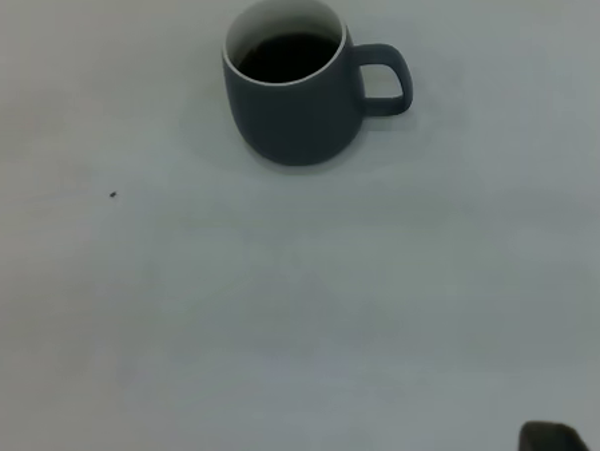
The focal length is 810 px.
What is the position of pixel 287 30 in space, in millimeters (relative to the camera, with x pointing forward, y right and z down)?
(568, -8, -134)

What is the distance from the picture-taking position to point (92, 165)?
59.9cm

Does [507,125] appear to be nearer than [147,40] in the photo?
Yes

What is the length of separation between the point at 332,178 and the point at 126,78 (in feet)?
0.612

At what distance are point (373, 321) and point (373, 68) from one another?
0.678 ft

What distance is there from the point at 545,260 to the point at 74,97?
0.368 meters

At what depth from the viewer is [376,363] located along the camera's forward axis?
1.629 ft

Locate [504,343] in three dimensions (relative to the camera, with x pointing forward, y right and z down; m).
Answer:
(0.494, 0.126, 0.073)

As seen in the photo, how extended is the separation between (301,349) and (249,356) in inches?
1.30

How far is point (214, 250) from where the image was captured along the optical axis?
1.810ft

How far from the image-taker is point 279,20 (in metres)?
0.565

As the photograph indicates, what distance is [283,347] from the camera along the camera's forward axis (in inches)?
20.06

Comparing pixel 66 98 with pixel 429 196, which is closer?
pixel 429 196

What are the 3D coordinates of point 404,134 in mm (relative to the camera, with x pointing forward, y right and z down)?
(583, 75, -65)

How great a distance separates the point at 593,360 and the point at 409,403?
0.114 metres

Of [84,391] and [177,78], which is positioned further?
[177,78]

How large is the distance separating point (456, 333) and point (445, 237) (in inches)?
2.73

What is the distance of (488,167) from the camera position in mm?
560

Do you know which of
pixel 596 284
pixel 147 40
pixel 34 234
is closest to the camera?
pixel 596 284

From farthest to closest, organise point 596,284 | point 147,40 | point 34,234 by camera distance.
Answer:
1. point 147,40
2. point 34,234
3. point 596,284

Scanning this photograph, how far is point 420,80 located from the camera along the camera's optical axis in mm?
606

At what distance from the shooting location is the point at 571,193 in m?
0.542

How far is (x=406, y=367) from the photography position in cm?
49.3
